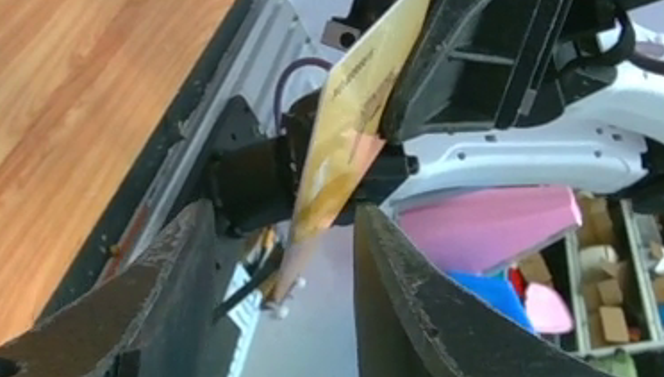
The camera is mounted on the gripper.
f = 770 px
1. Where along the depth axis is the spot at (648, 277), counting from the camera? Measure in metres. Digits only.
4.31
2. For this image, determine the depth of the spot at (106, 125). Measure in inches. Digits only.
19
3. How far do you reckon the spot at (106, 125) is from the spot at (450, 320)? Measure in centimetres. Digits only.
43
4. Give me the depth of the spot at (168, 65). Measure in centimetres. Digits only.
58
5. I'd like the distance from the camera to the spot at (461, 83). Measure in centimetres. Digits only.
25
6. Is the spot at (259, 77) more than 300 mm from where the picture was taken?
Yes
